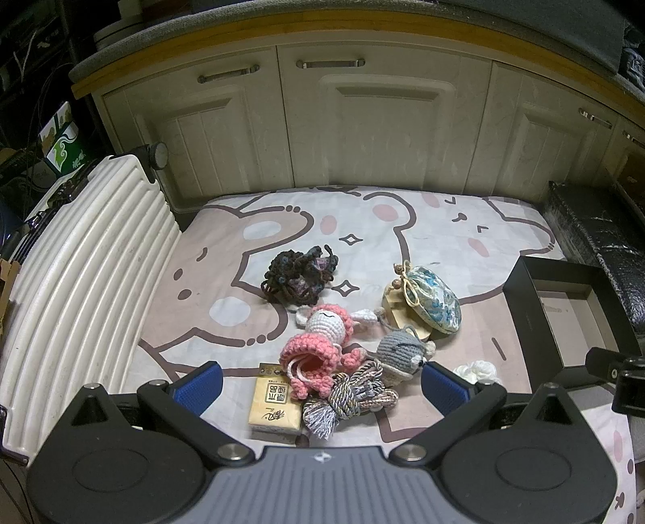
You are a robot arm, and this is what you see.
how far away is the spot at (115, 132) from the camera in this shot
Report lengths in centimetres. Its depth is about 45.3 centimetres.
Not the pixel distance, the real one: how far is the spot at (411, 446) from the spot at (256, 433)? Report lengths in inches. Somewhere around 12.8 inches.
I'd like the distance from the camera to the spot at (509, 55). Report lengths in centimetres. Roughly 31.9 centimetres from the viewpoint.
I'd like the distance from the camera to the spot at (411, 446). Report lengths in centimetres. 5.9 centimetres from the camera.
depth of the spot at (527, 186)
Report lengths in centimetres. About 54.2 centimetres from the camera.
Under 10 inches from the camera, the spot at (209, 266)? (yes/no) no
